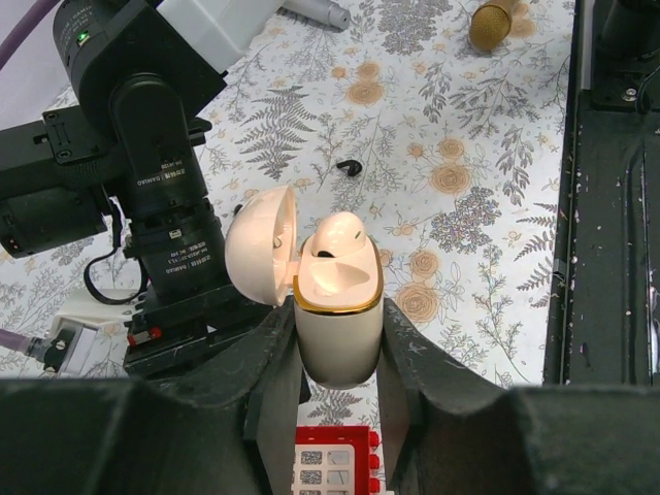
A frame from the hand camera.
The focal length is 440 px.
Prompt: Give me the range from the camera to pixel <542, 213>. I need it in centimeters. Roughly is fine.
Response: It's roughly 43 cm from the lens.

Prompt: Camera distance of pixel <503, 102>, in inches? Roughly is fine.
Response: 20 in, roughly.

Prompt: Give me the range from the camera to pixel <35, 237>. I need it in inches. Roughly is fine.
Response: Approximately 10 in.

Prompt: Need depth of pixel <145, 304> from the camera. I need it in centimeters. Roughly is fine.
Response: Roughly 29 cm.

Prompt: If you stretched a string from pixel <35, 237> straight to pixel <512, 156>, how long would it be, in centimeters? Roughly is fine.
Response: Looks like 43 cm.

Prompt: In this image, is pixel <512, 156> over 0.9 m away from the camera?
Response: No.

